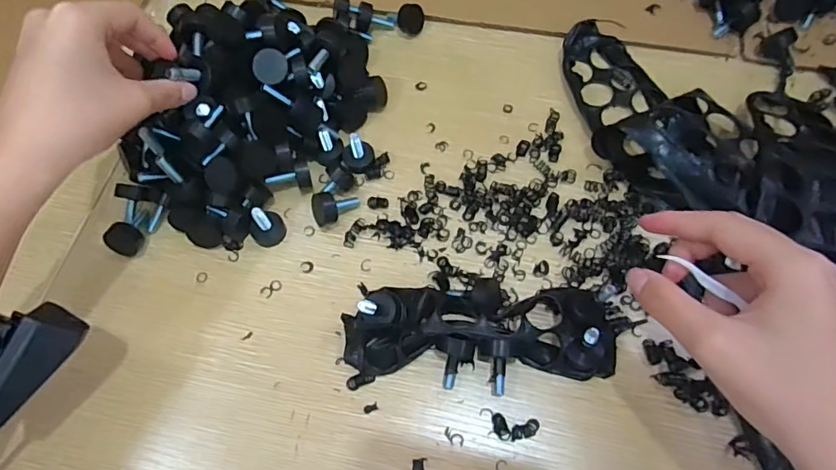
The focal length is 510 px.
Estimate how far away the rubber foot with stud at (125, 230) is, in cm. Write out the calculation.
Endpoints: (137, 202), (106, 245)
Physical span ~ 3.9 cm
Apparent span = sqrt((137 - 106)**2 + (245 - 202)**2) = 53 px
Distance = focal length * physical span / apparent span = 510 * 3.9 / 53 = 37.5 cm
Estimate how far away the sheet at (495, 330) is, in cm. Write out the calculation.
Endpoints: (343, 335), (616, 335)
Physical span ~ 17.5 cm
Apparent span = 616 - 343 = 273 px
Distance = focal length * physical span / apparent span = 510 * 17.5 / 273 = 32.7 cm
